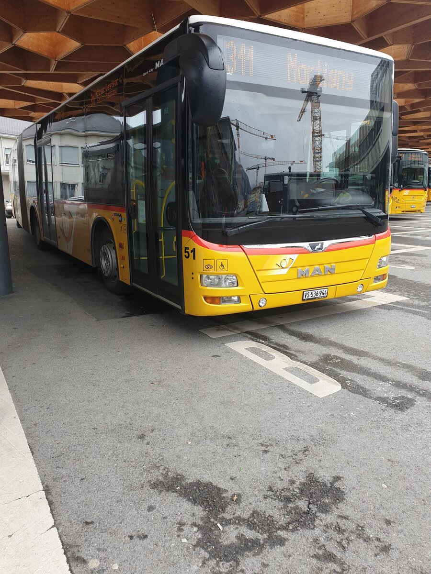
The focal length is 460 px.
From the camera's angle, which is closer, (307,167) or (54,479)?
(54,479)

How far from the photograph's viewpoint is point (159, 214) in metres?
5.40

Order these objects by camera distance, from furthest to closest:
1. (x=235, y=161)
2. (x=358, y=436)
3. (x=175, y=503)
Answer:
(x=235, y=161) → (x=358, y=436) → (x=175, y=503)

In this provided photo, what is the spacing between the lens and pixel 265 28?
467cm

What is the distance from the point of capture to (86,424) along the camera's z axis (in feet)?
11.2

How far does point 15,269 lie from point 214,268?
21.9 feet

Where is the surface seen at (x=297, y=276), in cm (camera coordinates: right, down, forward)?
(91, -12, 510)

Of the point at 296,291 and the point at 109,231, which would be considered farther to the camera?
the point at 109,231

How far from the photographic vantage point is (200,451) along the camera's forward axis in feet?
10.1

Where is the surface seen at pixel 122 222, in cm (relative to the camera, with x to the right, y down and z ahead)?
(-130, -91, 641)

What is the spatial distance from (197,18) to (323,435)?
154 inches

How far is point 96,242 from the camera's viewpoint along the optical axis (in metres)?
7.61

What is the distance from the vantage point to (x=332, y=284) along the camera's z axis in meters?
5.45

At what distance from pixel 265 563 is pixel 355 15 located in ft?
34.7

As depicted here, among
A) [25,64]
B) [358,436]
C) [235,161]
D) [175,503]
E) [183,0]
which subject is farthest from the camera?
[25,64]

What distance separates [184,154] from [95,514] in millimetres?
3331

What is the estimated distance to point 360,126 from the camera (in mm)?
5266

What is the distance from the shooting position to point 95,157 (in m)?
7.17

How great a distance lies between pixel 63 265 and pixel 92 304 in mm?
3854

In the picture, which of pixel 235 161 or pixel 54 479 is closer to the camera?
pixel 54 479

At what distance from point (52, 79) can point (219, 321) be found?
1177cm

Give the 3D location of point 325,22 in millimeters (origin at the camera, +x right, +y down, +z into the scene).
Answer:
(2373, -5698, 9805)

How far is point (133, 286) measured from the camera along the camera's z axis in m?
6.41
